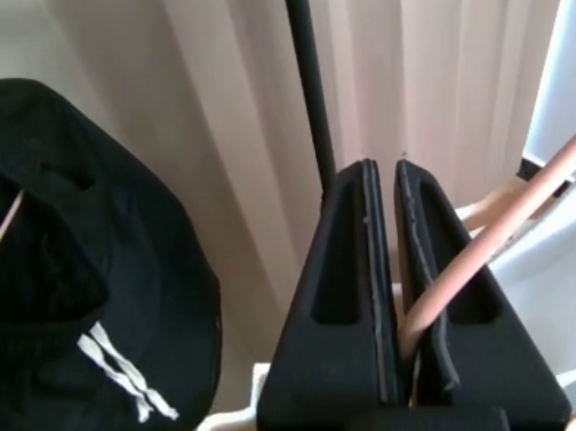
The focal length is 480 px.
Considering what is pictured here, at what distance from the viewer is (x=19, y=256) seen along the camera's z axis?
0.411 meters

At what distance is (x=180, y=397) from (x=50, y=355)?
22.3 cm

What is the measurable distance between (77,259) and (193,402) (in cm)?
25.9

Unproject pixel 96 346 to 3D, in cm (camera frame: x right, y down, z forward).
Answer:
(-15.7, 10.9, 42.1)

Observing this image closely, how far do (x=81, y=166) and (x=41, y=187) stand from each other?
60mm

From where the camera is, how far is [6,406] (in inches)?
13.93

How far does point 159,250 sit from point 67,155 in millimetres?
170

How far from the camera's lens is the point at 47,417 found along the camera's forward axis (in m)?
0.388

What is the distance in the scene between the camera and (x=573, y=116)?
1.021 meters

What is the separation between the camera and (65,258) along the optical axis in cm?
41.5

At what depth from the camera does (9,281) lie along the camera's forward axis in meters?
0.402

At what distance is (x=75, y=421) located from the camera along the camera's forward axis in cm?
41.9

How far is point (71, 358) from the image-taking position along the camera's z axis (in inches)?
15.50

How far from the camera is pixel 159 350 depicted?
54.2 cm

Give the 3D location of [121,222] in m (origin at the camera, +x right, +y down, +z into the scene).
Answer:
(-0.170, 0.007, 0.521)

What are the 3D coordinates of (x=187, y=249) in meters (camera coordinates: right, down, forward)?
(-0.122, 0.041, 0.615)
